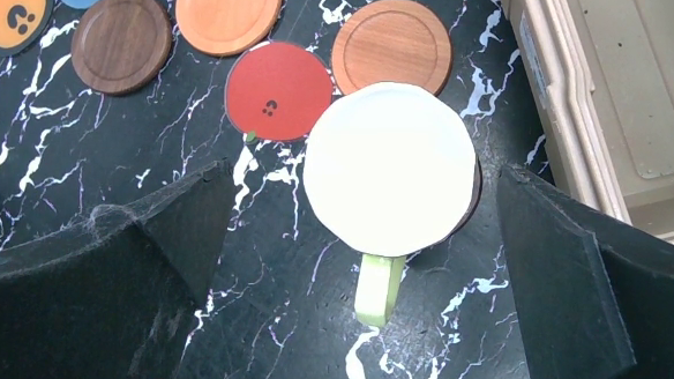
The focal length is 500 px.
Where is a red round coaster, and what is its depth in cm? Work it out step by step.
Location: (279, 83)
Edges: (261, 137), (295, 46)
Span in pixels = √((295 − 261)² + (137 − 46)²) = 97 px
Real span ≈ 7.4 cm
Depth = focal length × real span ÷ span in pixels = 500 × 7.4 ÷ 97 = 38.1 cm
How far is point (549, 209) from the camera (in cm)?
10.3
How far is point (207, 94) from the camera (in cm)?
39.5
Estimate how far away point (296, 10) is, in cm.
39.6
